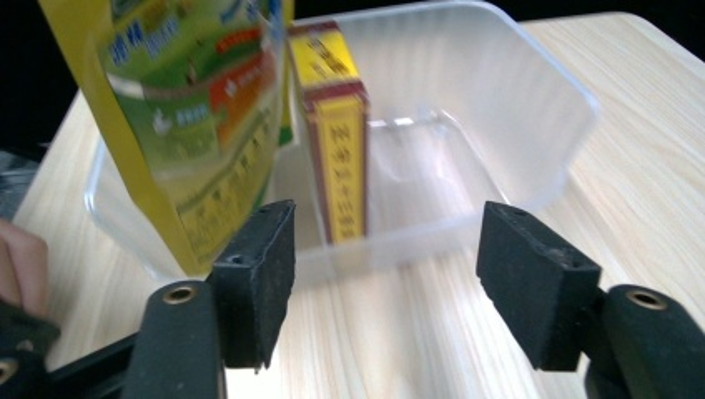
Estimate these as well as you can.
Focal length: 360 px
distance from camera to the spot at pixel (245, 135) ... 171 millimetres
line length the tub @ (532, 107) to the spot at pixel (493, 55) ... 52 millimetres
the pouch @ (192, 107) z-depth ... 126 millimetres
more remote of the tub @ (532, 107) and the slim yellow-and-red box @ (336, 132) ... the tub
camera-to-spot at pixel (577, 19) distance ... 407 millimetres
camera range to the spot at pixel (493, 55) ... 246 millimetres
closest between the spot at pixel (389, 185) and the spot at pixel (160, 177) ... the spot at pixel (160, 177)
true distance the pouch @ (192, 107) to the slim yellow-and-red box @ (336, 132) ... 52 millimetres
